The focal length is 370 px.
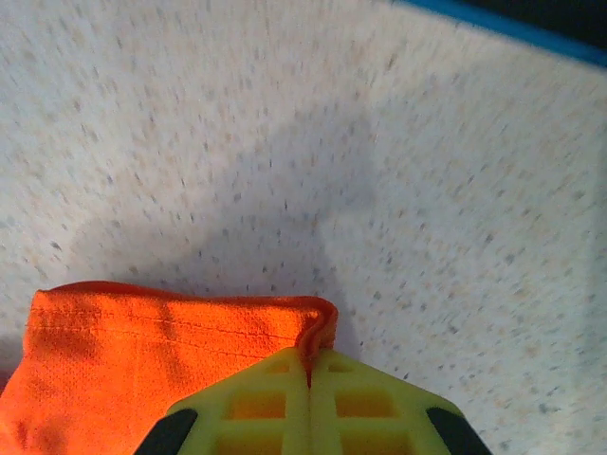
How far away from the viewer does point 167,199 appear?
0.183 metres

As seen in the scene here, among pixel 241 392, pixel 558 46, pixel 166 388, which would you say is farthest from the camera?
pixel 558 46

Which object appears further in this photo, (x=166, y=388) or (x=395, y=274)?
(x=395, y=274)

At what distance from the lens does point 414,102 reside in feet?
0.642

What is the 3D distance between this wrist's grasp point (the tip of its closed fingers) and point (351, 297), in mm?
91

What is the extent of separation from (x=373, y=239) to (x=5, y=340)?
0.593ft

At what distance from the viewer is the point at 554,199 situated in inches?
7.55

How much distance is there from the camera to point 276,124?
7.51 inches

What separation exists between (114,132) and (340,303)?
0.468ft

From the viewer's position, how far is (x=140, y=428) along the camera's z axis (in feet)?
0.484

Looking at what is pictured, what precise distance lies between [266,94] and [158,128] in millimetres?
58

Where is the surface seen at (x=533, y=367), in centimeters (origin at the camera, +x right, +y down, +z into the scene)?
(11.2, 6.7, 18.0)

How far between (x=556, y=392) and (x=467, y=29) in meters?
0.194

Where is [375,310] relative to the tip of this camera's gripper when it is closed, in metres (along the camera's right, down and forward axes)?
(0.033, 0.004, 0.088)

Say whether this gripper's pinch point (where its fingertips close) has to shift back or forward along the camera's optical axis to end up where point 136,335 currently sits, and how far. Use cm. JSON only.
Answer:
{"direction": "forward", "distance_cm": 5.9}

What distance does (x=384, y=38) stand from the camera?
0.200m

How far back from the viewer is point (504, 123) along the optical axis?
0.196 m

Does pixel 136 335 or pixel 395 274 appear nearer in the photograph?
pixel 136 335

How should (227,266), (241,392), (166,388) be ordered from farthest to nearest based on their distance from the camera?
(227,266)
(166,388)
(241,392)

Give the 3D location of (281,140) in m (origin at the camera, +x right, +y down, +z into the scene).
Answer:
(-0.012, -0.046, 0.190)

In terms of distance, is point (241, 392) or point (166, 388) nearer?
point (241, 392)

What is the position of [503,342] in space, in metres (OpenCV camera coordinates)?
(0.098, 0.055, 0.181)

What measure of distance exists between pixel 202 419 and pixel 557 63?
9.61 inches

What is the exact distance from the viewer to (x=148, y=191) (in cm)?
18.3

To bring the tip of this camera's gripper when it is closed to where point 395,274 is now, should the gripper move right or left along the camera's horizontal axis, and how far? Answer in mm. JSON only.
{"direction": "right", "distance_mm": 43}

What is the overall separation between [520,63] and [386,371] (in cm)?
17.9

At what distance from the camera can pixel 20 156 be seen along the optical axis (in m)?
0.183
